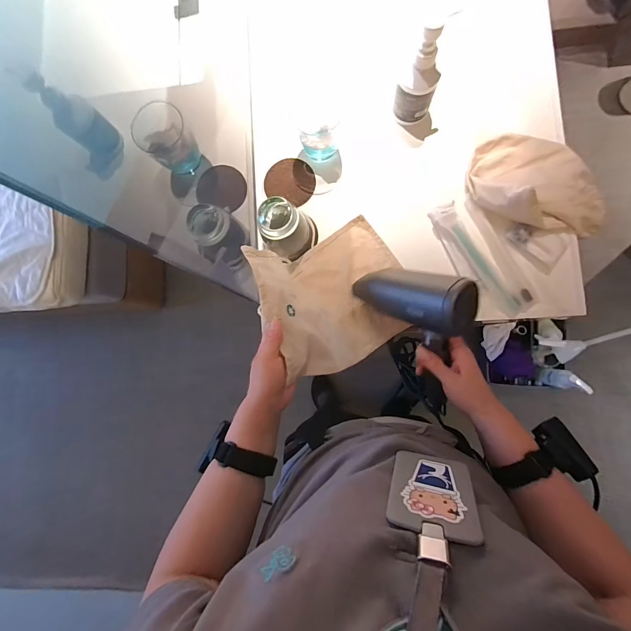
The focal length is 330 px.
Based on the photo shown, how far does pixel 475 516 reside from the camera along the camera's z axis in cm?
25.6

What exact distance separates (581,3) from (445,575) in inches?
87.22

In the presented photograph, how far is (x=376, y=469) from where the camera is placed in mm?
312

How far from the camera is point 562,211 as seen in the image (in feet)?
1.747

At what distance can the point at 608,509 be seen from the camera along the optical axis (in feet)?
3.377

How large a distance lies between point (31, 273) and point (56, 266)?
0.082 metres

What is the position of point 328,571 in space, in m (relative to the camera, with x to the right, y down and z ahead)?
(0.008, 0.165, 0.209)

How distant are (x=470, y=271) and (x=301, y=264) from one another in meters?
0.287

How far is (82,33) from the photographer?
0.799m

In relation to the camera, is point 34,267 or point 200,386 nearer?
point 34,267

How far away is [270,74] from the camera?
62.0 centimetres

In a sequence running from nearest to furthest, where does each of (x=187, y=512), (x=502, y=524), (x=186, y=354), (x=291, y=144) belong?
(x=502, y=524)
(x=187, y=512)
(x=291, y=144)
(x=186, y=354)

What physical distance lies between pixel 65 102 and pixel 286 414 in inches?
40.18

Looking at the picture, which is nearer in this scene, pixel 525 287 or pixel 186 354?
pixel 525 287

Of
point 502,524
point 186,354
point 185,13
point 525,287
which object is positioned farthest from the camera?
point 186,354

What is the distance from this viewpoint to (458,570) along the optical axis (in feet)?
0.711

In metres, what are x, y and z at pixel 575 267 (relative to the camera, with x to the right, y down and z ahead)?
(0.425, -0.079, 0.533)

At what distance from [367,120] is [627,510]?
1.355 m

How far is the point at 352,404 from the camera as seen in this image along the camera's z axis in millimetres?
1263

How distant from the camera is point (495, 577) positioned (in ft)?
0.694

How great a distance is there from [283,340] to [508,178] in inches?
18.76

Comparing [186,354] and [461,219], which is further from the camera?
[186,354]

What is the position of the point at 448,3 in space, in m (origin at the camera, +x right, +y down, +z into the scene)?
(0.257, -0.606, 0.633)
